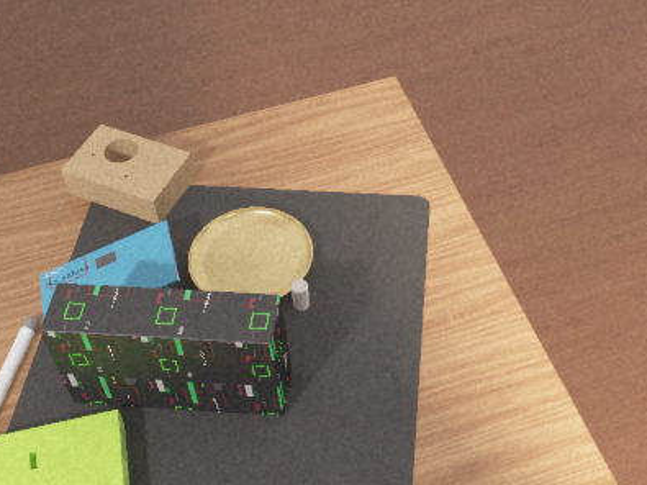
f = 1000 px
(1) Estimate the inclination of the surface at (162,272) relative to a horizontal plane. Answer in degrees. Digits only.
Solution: 16
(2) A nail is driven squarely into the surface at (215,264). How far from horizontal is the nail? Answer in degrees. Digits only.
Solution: 90
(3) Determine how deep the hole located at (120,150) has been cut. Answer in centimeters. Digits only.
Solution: 3.3
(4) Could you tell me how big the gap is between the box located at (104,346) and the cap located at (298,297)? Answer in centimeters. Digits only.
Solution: 7.1
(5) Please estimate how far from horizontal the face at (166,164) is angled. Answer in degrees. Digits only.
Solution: 0
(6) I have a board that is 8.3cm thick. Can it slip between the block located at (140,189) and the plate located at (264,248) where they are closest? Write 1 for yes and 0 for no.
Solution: 0
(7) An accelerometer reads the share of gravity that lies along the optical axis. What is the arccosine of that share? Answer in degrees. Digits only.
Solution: 39
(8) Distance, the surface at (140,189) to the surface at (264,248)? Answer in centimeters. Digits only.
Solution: 15.8
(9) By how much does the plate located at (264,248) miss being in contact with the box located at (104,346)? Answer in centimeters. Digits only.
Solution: 6.4
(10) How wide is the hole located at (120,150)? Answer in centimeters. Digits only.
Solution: 4.0
